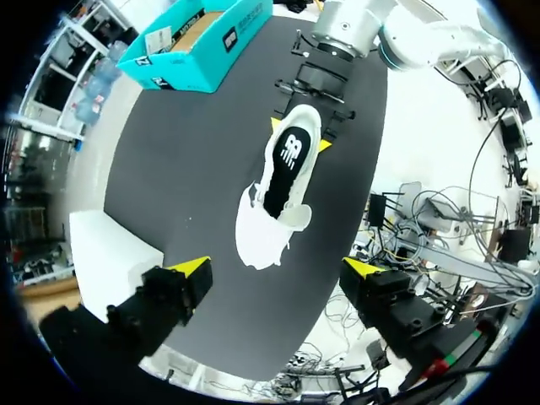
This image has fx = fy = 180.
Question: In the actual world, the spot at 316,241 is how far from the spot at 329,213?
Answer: Roughly 0.062 m

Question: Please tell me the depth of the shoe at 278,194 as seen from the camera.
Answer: Roughly 0.320 m

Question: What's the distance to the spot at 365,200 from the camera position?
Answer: Roughly 0.346 m

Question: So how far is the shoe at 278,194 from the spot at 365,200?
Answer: Roughly 0.190 m

